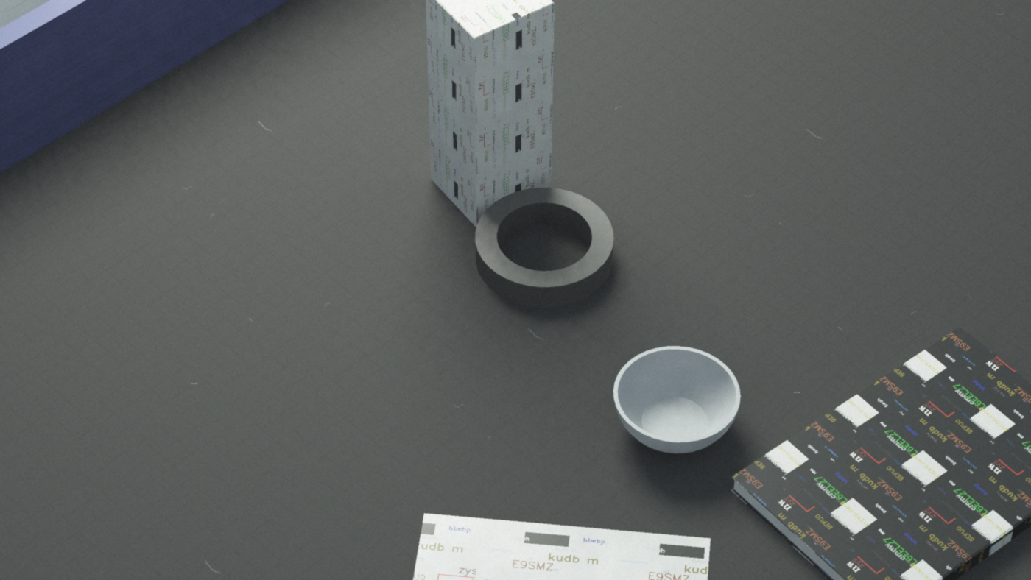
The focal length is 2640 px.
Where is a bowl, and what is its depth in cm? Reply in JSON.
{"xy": [676, 398], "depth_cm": 201.0}
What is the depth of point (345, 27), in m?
2.305
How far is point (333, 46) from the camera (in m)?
2.288
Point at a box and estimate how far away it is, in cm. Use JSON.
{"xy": [490, 98], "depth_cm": 204.4}
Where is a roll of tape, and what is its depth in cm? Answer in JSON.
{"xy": [544, 282], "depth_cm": 206.5}
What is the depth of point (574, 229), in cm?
213.4
